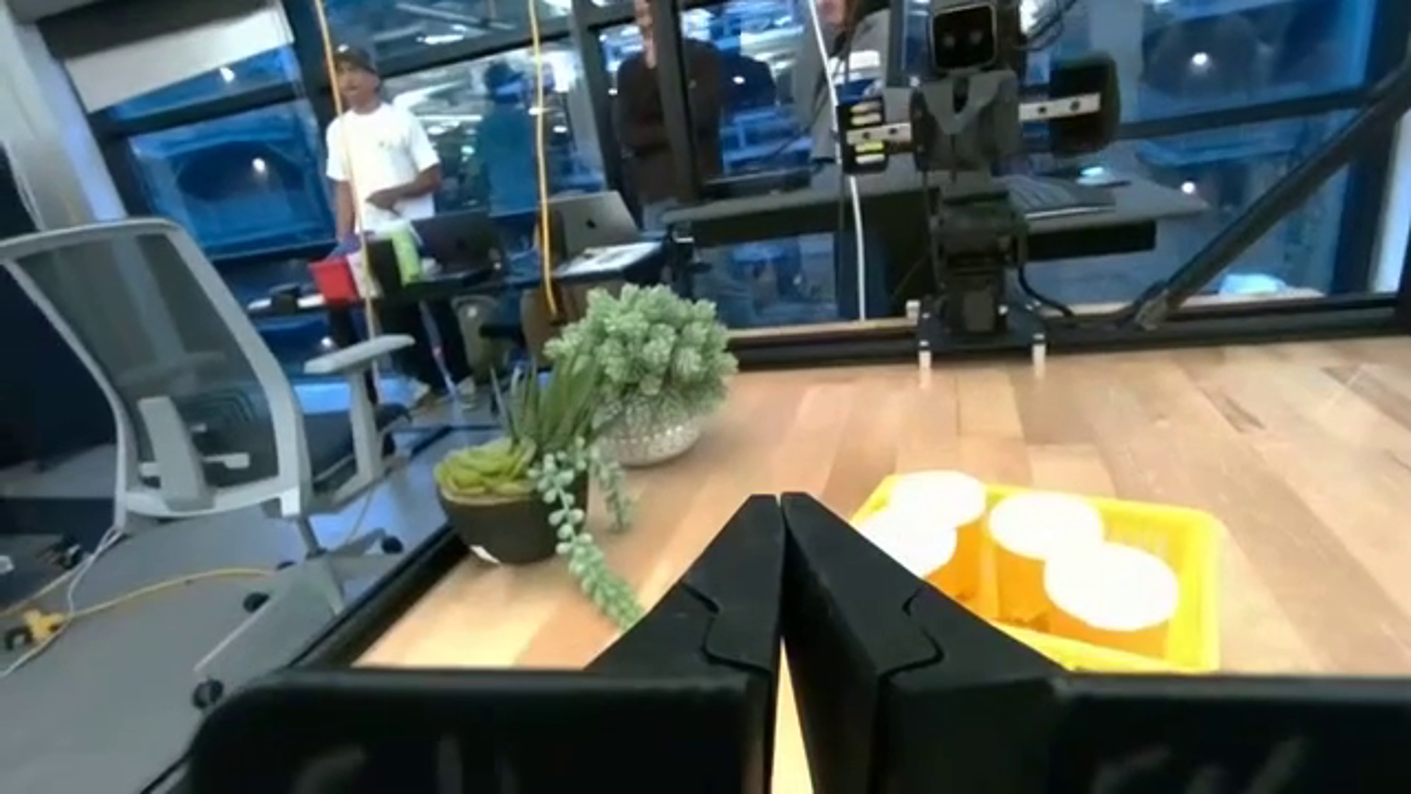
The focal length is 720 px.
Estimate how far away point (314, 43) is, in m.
3.25
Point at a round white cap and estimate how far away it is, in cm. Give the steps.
Pixel: (913, 539)
Endpoints: (863, 525), (948, 557)
Size in pixels = sqrt((948 - 863)^2 + (557 - 525)^2) = 91 px
True size: about 4.0 cm
Depth = focal length * true size / size in pixels = 720 * 4.0 / 91 = 31.6 cm
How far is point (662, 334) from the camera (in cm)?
54.1
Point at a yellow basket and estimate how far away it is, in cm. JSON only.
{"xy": [1178, 532], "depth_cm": 31.9}
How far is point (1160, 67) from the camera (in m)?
2.71
